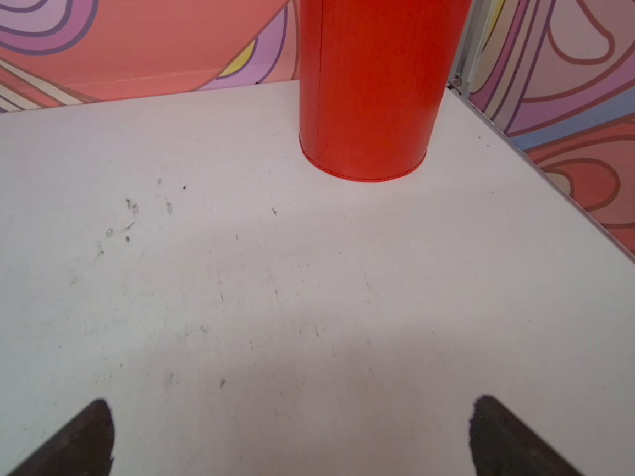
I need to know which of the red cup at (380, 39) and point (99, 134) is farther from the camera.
point (99, 134)

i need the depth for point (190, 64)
38.6 cm

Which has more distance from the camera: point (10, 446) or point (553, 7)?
point (553, 7)

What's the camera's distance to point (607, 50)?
28.3 cm

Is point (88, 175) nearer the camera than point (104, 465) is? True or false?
false

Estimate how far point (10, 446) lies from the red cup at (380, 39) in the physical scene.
26.8 cm

